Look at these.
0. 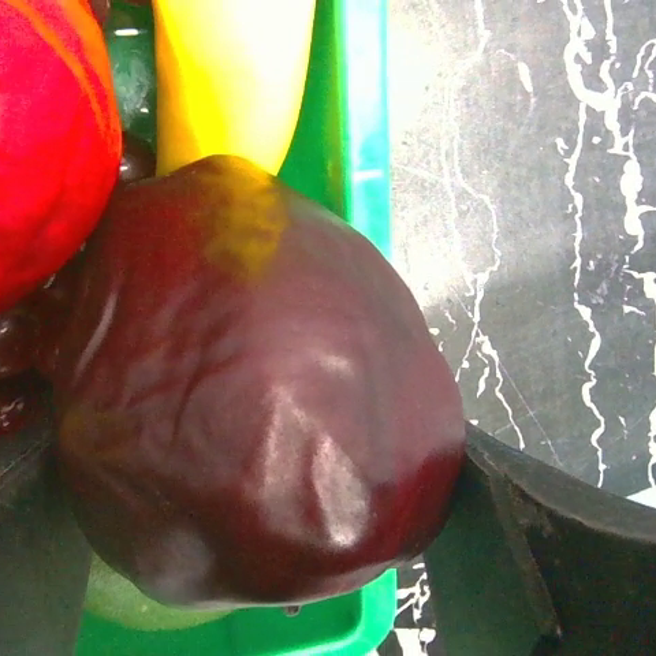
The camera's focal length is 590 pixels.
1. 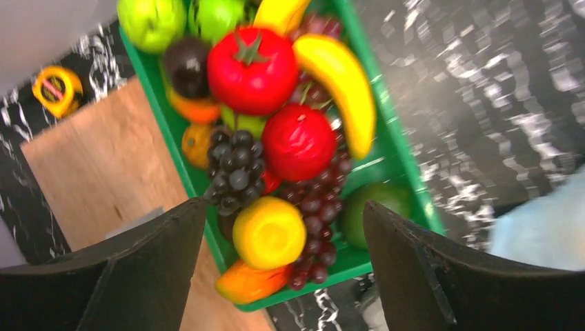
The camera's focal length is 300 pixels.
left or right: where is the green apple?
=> left
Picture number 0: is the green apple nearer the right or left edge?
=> left
